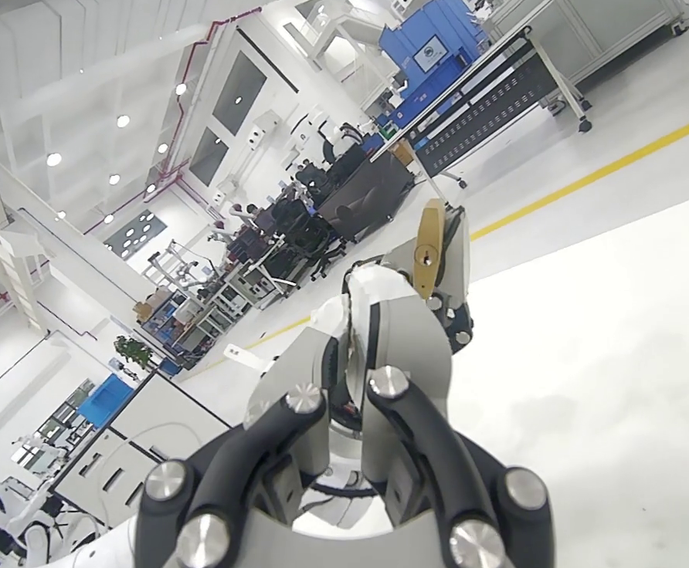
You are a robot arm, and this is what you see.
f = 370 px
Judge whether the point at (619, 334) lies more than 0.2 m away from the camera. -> yes
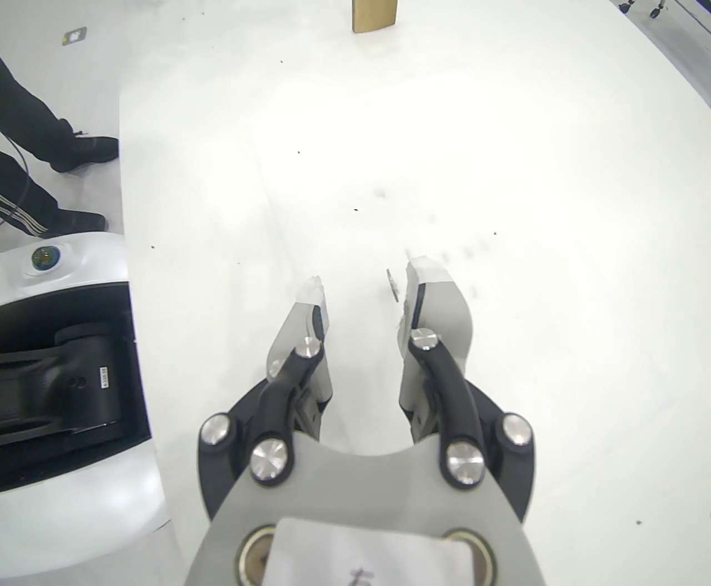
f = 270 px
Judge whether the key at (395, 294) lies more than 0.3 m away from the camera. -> no
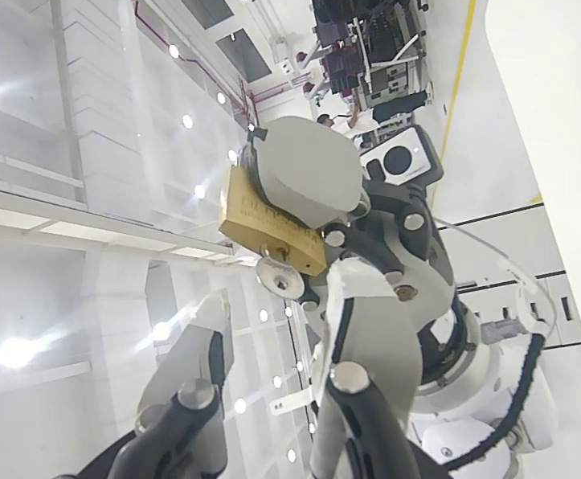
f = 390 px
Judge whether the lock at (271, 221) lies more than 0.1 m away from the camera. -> yes
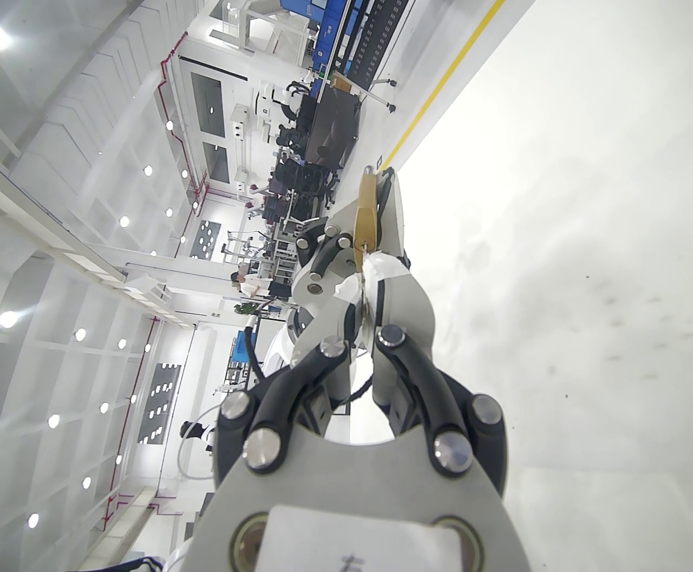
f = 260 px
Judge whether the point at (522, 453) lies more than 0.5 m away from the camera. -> no
